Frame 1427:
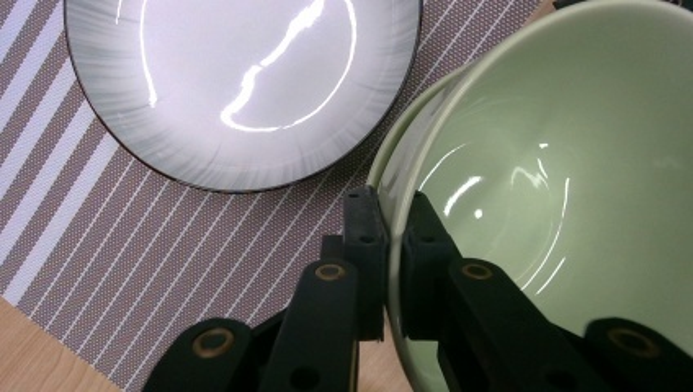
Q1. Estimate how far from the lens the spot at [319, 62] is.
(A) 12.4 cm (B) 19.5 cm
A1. B

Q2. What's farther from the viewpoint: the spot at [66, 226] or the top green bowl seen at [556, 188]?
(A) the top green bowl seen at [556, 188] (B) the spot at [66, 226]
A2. B

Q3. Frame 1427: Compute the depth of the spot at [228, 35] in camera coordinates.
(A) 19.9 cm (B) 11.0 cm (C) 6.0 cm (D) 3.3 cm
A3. A

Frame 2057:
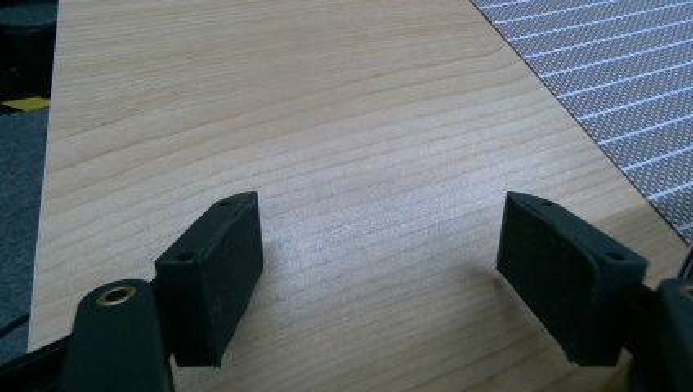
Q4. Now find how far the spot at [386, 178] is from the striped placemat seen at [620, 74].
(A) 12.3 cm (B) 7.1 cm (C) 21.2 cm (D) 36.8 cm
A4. A

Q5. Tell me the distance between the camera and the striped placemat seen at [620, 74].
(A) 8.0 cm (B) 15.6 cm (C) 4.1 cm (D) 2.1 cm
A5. B

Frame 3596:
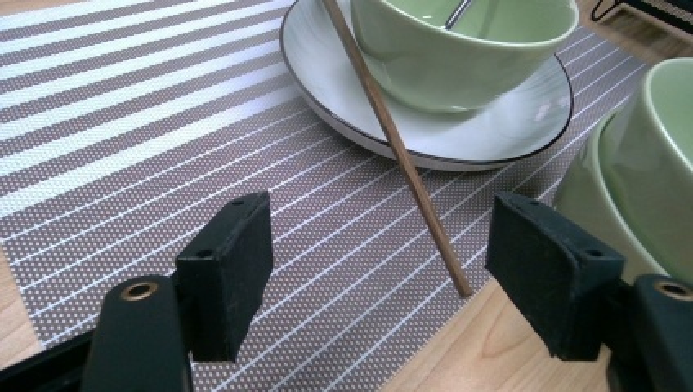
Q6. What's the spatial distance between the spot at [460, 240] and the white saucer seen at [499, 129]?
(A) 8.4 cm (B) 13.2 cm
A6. A

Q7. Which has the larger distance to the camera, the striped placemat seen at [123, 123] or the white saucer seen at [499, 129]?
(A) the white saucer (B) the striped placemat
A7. A

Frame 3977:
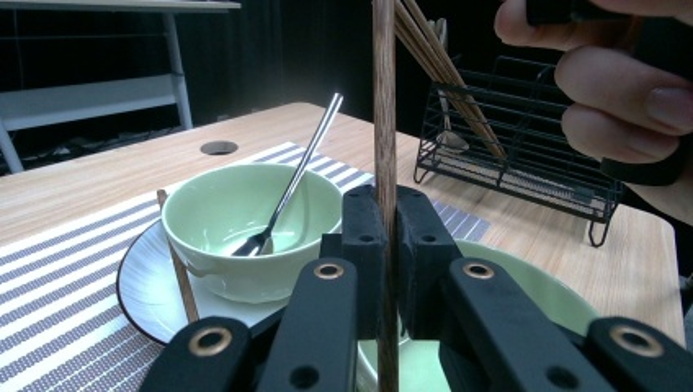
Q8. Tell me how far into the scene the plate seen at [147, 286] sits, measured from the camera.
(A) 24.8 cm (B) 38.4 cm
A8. A

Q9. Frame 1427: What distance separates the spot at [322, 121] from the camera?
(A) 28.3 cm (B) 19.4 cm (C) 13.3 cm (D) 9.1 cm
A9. B

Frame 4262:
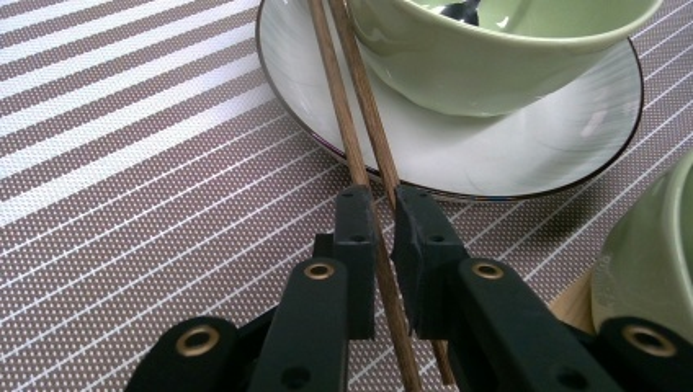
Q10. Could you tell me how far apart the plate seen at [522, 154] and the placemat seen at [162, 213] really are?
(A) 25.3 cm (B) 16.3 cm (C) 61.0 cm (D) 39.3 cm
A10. B

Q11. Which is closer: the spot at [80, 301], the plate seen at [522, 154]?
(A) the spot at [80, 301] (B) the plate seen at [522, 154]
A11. A

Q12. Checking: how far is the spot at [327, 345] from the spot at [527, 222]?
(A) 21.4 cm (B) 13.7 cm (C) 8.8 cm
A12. B

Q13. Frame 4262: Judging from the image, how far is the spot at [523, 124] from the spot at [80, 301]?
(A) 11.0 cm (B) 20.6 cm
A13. B

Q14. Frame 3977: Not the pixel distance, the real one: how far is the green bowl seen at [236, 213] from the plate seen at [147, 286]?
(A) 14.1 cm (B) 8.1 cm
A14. B

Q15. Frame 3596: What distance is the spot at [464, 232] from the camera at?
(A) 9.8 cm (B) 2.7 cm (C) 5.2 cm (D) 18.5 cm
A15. D

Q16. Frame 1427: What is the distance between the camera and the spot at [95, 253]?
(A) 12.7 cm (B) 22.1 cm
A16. B

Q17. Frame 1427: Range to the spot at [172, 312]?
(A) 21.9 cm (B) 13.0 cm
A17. A

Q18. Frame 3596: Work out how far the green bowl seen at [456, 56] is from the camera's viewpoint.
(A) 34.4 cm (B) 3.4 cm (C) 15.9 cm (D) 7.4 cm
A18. C

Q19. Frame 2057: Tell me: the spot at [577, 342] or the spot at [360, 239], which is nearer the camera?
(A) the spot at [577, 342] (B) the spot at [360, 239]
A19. A

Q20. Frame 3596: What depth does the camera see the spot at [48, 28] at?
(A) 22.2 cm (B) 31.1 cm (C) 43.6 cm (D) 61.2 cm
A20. A

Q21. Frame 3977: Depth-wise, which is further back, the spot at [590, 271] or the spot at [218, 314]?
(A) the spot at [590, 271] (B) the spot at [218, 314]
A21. A

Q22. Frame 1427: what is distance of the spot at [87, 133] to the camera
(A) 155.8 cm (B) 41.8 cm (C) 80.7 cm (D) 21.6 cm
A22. D

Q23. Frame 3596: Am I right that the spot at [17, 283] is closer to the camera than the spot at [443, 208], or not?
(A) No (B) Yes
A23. B

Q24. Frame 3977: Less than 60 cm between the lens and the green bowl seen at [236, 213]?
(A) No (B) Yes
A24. B

